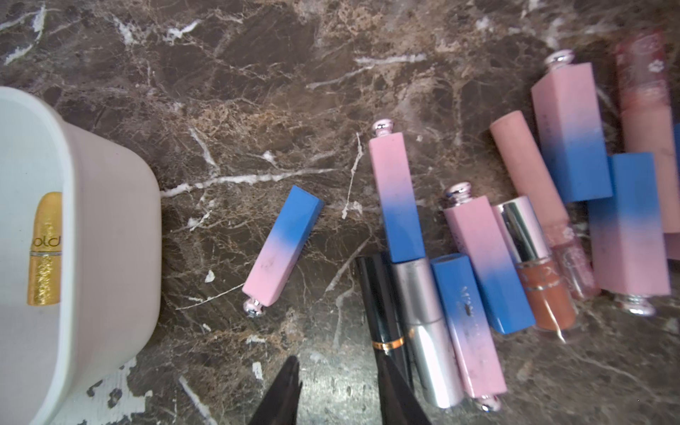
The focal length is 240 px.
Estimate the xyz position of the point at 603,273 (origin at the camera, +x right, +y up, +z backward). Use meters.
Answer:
(0.151, -0.032, -0.135)

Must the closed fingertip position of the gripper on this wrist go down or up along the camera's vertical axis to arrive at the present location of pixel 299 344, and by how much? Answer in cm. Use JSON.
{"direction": "down", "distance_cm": 3.1}

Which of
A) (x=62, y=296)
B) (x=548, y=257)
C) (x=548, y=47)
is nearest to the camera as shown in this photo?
(x=62, y=296)

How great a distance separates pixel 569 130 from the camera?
130mm

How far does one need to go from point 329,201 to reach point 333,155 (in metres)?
0.030

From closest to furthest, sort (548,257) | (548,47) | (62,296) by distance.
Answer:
1. (62,296)
2. (548,257)
3. (548,47)

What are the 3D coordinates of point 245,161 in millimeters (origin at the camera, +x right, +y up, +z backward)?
(-66, 35, -172)

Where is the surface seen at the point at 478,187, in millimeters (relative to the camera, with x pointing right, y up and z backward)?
(90, 16, -152)

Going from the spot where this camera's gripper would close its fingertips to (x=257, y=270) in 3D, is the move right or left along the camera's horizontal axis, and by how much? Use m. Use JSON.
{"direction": "left", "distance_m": 0.049}

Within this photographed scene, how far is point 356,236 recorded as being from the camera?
15.9 centimetres

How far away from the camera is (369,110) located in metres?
0.163

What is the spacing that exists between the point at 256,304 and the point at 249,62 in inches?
6.28

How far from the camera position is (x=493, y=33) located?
15.6 cm

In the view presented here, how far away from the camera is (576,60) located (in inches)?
5.88

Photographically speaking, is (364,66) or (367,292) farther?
(364,66)

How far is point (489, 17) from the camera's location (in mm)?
157

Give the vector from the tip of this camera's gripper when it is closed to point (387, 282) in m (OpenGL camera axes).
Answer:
(0.029, 0.013, -0.044)

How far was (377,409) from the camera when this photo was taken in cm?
15.2

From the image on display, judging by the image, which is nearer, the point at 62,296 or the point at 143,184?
the point at 62,296

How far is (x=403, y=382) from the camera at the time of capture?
0.075 meters

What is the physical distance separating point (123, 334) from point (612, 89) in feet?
1.059

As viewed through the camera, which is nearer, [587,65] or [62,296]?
[62,296]

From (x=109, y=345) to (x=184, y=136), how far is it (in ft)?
0.426

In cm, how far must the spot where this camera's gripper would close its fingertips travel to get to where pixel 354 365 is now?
7.4

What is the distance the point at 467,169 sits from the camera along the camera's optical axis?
15.4 cm

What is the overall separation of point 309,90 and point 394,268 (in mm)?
126

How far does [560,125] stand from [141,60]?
290 millimetres
